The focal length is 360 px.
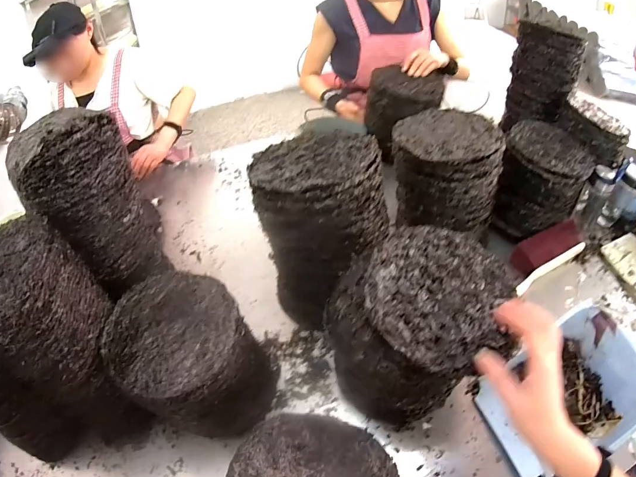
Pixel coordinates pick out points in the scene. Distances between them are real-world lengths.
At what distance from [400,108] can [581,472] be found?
82.3 centimetres

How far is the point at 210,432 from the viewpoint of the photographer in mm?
470

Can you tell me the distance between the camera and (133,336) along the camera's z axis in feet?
1.38

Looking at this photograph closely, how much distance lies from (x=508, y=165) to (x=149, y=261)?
730 millimetres

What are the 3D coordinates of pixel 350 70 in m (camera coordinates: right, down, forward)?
(0.097, -0.545, 1.081)

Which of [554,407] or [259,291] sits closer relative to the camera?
[554,407]

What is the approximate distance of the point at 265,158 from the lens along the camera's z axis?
1.837 ft

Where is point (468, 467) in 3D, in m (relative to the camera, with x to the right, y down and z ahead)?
(0.222, 0.346, 0.434)

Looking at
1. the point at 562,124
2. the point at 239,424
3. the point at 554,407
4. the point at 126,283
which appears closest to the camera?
the point at 554,407

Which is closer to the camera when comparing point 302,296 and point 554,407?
point 554,407

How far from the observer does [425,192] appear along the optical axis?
0.61m

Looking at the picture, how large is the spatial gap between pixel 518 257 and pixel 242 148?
873mm

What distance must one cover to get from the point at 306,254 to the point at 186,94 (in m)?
0.81

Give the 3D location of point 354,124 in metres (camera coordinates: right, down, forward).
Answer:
(0.098, -0.316, 0.967)

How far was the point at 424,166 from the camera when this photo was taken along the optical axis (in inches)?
22.65

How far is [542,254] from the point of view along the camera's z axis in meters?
0.66

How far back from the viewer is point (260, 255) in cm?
77.6

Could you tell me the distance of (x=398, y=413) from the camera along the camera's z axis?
480mm

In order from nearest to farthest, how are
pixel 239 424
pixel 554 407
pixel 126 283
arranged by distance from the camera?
1. pixel 554 407
2. pixel 239 424
3. pixel 126 283

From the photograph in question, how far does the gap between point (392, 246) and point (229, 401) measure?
0.29m

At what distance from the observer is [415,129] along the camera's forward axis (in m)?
0.64

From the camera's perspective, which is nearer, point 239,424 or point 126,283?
point 239,424

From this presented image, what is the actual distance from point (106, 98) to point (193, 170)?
370 millimetres
